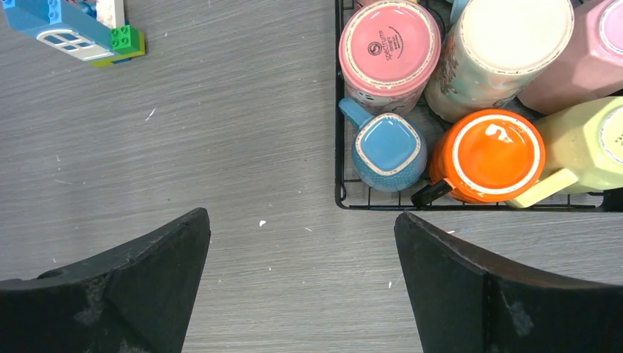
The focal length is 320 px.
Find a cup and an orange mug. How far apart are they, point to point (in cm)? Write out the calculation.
Cup: at (390, 143), depth: about 27.5 cm
Orange mug: at (487, 161), depth: about 27.6 cm
Offset in the image plane: about 8.7 cm
Depth offset = 27.6 - 27.5 = 0.1 cm
Total distance = sqrt(offset in the image plane^2 + depth offset^2) = sqrt(8.7^2 + 0.1^2) = 8.7 cm
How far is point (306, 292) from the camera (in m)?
0.420
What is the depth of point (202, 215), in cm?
13.9
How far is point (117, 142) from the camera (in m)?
0.492
